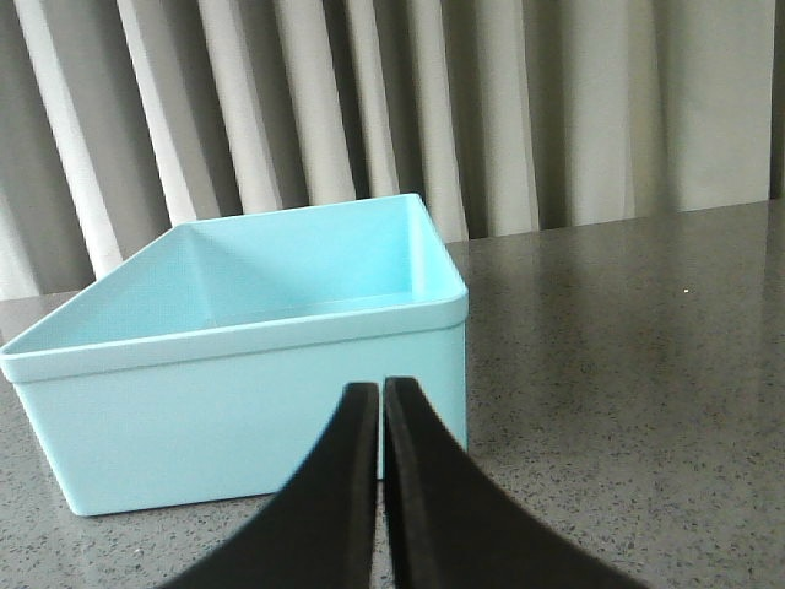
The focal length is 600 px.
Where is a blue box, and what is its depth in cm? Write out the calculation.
Pixel: (247, 369)
Opposite edges: (13, 385), (465, 327)
Size in the image = sqrt((465 - 13)^2 + (385 - 327)^2) = 456 px
Physical size: about 22.2 cm
Depth = focal length * physical size / size in the image = 600 * 22.2 / 456 = 29.2 cm
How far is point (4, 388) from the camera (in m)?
0.515
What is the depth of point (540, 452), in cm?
33.6
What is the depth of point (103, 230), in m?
0.757
